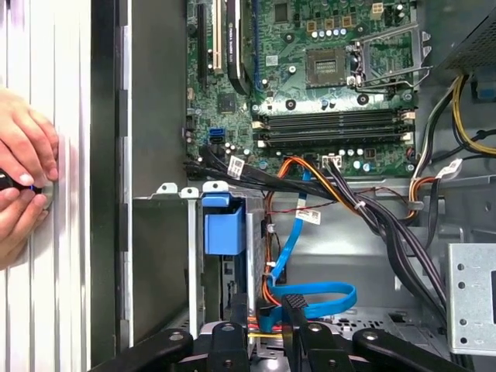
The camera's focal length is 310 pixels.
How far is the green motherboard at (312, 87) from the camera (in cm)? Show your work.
Actual size ≈ 24.4 cm
Endpoints: (188, 86), (413, 88)
Size in the image = √((413 - 188)² + (88 - 86)²) = 225 px
Distance = focal length · actual size / size in the image = 310 · 24.4 / 225 = 33.6 cm
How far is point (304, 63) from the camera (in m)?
0.33
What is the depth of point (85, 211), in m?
0.40
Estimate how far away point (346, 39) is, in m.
0.33
